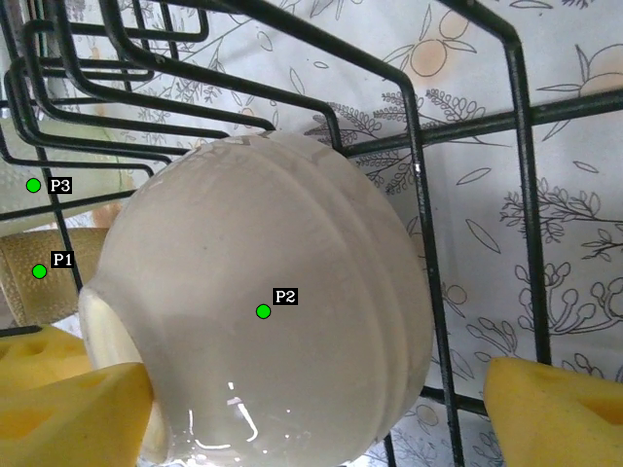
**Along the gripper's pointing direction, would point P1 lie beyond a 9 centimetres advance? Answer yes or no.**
Yes.

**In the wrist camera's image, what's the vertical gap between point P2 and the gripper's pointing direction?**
Up by 2.3 centimetres.

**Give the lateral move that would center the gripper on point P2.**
Left by 1.2 centimetres.

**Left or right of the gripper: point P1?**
Left.

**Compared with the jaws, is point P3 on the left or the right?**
Left.

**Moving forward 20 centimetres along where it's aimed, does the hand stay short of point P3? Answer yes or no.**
No.

